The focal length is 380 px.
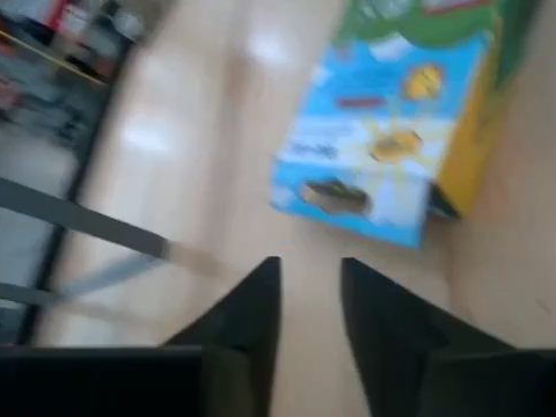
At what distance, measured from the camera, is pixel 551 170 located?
10.0 cm

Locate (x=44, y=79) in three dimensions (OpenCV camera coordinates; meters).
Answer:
(-1.547, -0.855, 2.473)

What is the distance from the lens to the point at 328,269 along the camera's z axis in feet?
0.462

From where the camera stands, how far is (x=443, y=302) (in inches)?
4.24

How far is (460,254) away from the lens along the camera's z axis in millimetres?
109

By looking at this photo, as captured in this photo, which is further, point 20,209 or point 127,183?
point 127,183

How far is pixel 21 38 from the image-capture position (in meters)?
2.213

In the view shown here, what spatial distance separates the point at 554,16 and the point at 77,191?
0.445 metres

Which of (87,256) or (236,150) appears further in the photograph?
(87,256)

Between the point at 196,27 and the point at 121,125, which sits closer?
the point at 196,27

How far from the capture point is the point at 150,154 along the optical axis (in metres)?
0.306

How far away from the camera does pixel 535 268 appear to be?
0.093m

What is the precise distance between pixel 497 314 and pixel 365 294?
0.133 ft

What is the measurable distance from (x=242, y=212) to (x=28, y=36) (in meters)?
2.706

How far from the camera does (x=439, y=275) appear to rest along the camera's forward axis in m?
0.111

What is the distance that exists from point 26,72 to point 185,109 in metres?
2.758

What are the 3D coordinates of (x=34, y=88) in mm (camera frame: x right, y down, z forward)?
(-1642, -806, 2511)
